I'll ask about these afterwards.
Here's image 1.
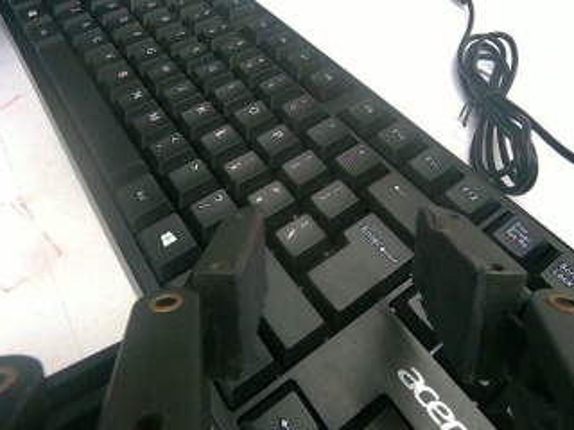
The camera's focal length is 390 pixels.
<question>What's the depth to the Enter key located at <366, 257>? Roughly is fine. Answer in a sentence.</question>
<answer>The Enter key located at <366, 257> sits 5 inches from the camera.</answer>
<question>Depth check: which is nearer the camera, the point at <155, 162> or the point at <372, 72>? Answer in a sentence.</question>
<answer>Between the point at <372, 72> and the point at <155, 162>, the nearer to the camera turns out to be the point at <155, 162>.</answer>
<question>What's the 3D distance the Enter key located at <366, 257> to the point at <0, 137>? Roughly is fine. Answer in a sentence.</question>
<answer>In the real scene, the Enter key located at <366, 257> and the point at <0, 137> are separated by 8 inches, point to point.</answer>
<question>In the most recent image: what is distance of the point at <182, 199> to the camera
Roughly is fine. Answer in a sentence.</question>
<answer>Measured from the camera, the point at <182, 199> is 6 inches away.</answer>
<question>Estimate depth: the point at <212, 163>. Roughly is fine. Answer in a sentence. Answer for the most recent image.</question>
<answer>Along the camera's viewing axis, the point at <212, 163> is 6 inches out.</answer>
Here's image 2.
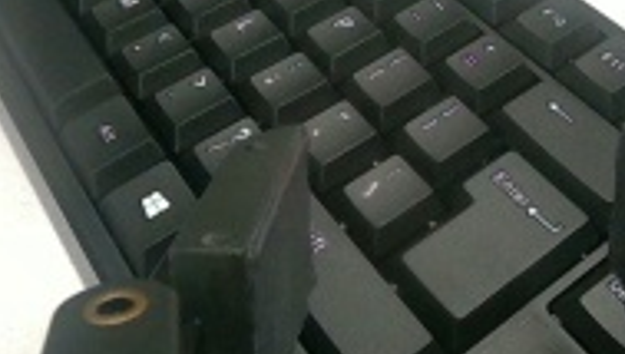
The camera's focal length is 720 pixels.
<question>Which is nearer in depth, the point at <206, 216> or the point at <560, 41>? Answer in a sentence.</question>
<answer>Of the point at <206, 216> and the point at <560, 41>, the camera is closer to the point at <206, 216>.</answer>
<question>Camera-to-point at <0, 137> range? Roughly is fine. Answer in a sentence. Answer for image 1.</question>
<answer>Looking through the camera, the point at <0, 137> is about 8 inches away.</answer>
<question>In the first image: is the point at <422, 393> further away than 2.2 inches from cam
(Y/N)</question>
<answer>Y</answer>
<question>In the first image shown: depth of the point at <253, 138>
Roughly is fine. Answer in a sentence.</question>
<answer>From the lens, the point at <253, 138> is about 6 inches away.</answer>
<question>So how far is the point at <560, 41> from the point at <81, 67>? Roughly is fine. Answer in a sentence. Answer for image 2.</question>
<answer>The straight-line distance between the point at <560, 41> and the point at <81, 67> is 4 inches.</answer>
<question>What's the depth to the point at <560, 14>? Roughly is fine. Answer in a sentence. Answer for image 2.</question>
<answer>The point at <560, 14> lies at roughly 6 inches from the camera.</answer>
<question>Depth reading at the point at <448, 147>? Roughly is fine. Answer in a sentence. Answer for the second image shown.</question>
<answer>The point at <448, 147> lies at roughly 6 inches from the camera.</answer>
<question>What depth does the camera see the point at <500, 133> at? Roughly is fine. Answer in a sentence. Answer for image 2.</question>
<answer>The camera is separated from the point at <500, 133> by 6 inches.</answer>
